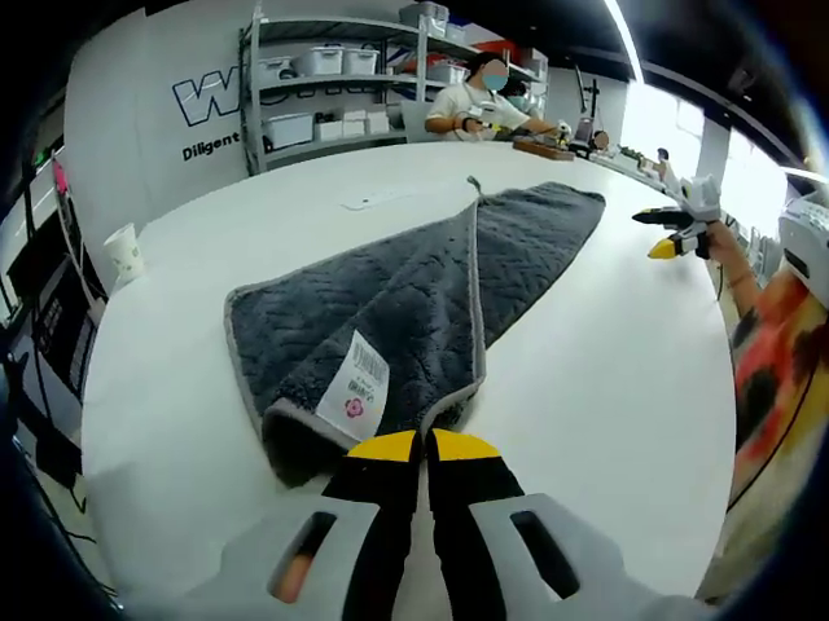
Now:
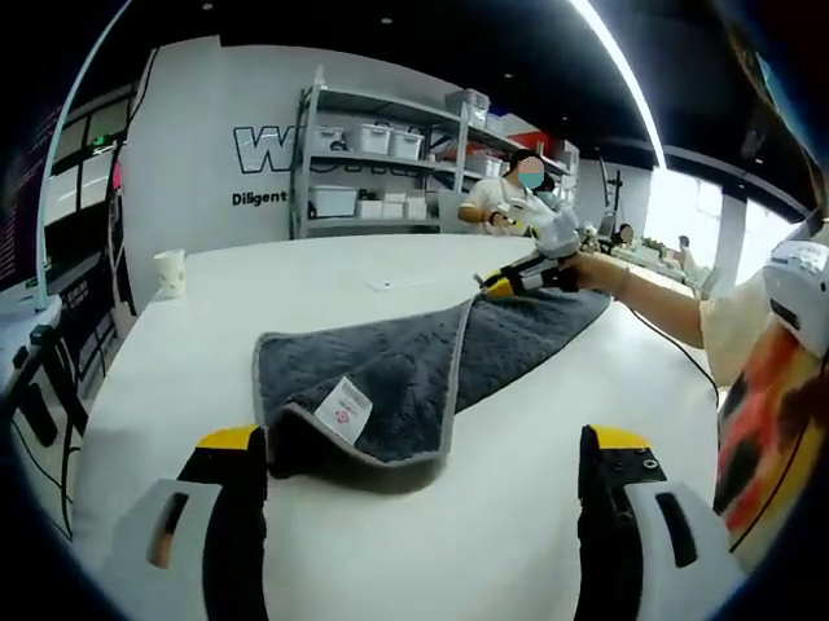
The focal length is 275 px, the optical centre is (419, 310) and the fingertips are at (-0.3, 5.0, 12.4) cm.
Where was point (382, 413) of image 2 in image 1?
[400, 377]
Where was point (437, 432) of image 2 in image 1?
[468, 384]
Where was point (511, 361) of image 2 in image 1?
[530, 277]
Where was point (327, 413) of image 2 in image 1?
[333, 407]
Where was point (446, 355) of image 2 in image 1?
[462, 279]
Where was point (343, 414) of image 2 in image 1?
[356, 403]
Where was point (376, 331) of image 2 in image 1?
[363, 258]
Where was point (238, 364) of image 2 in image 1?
[213, 337]
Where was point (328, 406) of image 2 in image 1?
[335, 396]
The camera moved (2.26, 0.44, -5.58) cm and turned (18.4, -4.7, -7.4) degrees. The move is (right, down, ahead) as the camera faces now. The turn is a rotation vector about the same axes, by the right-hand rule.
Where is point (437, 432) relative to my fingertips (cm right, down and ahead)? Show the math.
In image 1: (468, 384)
Lens distortion: too large to triangulate
Estimated depth ≈ 18.6 cm
Right of the camera ≈ 1.3 cm
Down from the camera ≈ 9.0 cm
From the fingertips = (right, down, depth) − fingertips = (1.3, 9.0, 18.6) − (-0.3, 5.0, 12.4) = (1.6, 4.0, 6.2) cm
If I closed now, would that point be between the fingertips? no
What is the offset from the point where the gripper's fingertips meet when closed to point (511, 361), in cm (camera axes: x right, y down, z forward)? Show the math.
In image 1: (530, 277)
Lens distortion: small
Corrected for the turn = (530, 277) rotated by (-18.4, 4.7, 7.4) degrees = (558, 384)
Disparity in x = 558 − 511 = 47 px
Pixels from centre = 558 − 419 = 139 px
Depth = (focal length × move right − pixels from centre × move ahead) / disparity = (275 × 2.26 − 139 × (-5.58)) / 47 = (621.5 − (-775.62)) / 47 = 1397.12 / 47 = 29.7 cm
Right of the camera ≈ 10.5 cm
Down from the camera ≈ 5.9 cm
From the fingertips = (right, down, depth) − fingertips = (10.5, 5.9, 29.7) − (-0.3, 5.0, 12.4) = (10.8, 0.9, 17.3) cm
If I closed now, would that point be between the fingertips? no
